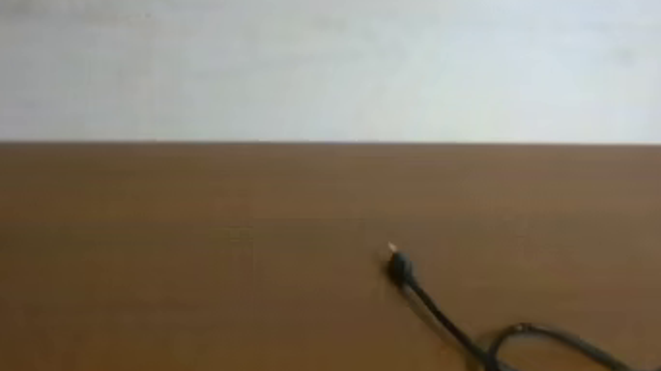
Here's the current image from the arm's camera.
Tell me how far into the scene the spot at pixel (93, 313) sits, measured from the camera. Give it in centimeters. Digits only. 38.0
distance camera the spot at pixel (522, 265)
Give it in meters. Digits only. 0.460
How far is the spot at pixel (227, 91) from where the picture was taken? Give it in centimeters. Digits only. 61.4
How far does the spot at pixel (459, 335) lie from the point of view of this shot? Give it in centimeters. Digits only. 37.7
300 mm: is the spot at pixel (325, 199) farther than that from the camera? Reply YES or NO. YES
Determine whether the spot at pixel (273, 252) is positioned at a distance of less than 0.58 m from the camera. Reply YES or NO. YES
